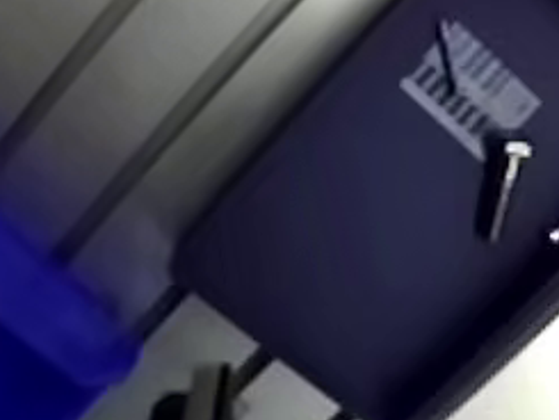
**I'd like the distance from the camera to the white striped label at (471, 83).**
35.4 cm.

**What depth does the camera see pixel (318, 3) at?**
35.1 cm.

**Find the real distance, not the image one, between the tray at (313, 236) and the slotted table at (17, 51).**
15.0 cm.

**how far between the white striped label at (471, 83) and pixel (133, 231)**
15.8 cm.

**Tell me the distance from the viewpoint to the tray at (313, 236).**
37.4 cm.

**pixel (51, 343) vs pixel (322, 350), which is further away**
Pixel (322, 350).

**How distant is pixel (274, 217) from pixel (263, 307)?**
4.0 cm.

